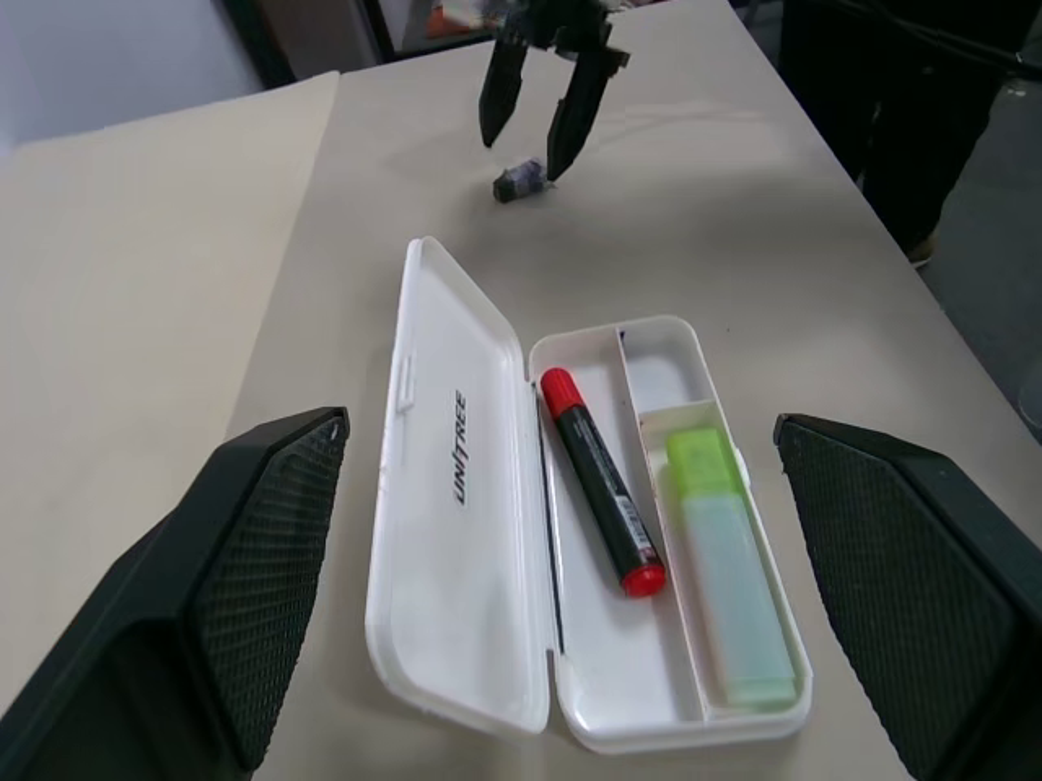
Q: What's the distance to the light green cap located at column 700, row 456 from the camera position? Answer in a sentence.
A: In this image, the depth of the light green cap located at column 700, row 456 is roughly 25.5 cm.
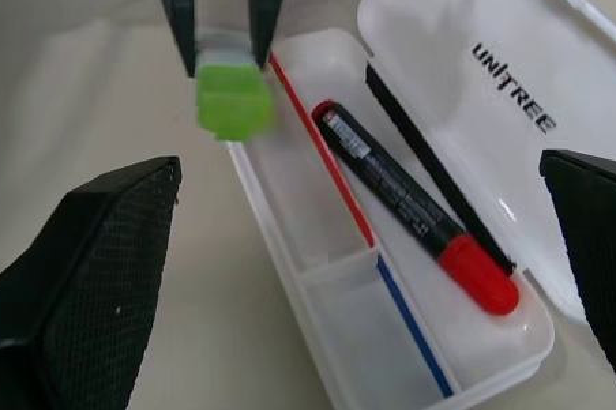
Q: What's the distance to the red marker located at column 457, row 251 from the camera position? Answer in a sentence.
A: In this image, the depth of the red marker located at column 457, row 251 is roughly 21.3 cm.
